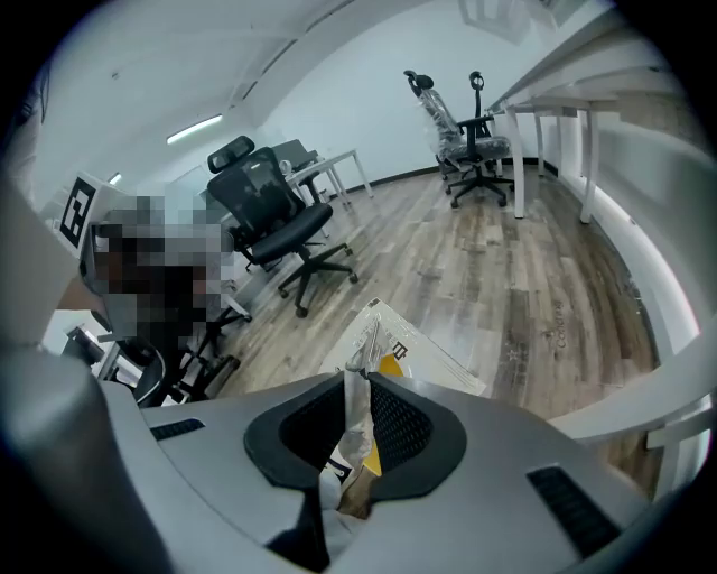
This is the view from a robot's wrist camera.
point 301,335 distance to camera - 90 centimetres
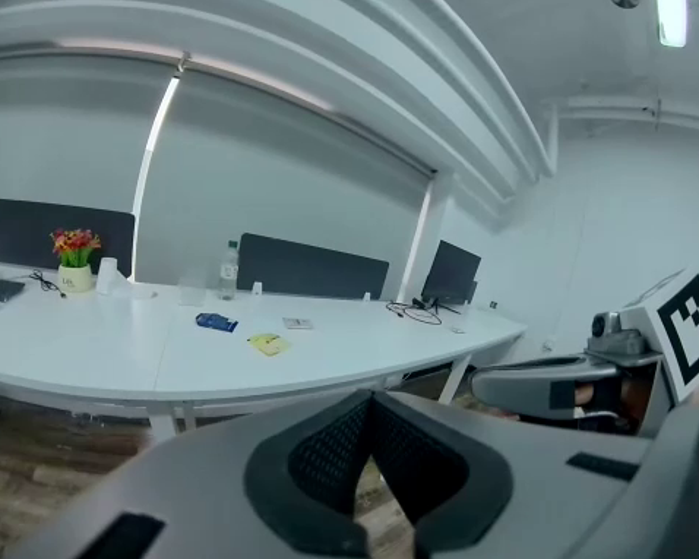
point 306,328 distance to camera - 72 centimetres
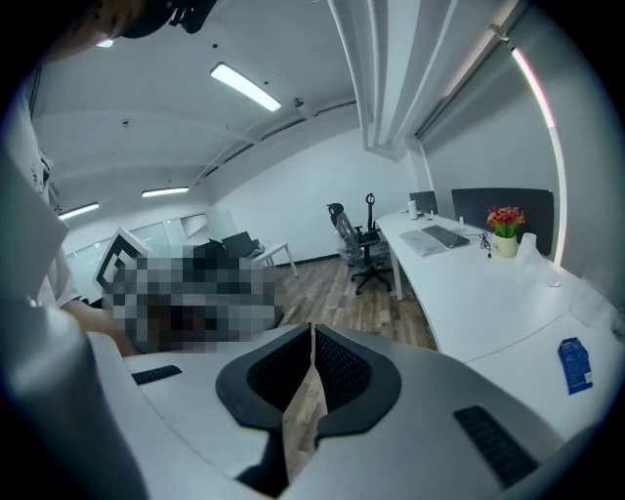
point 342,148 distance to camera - 254 centimetres
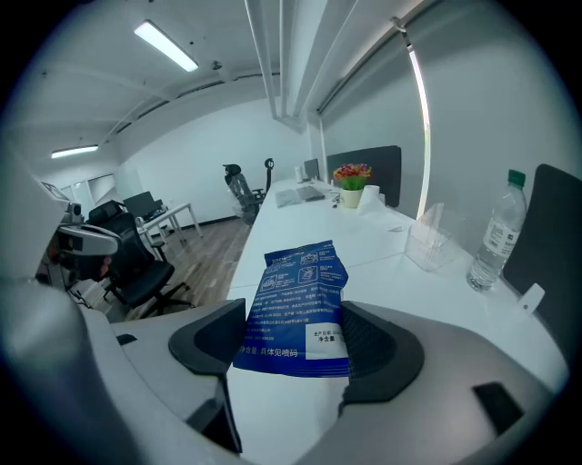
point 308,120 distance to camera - 174 centimetres
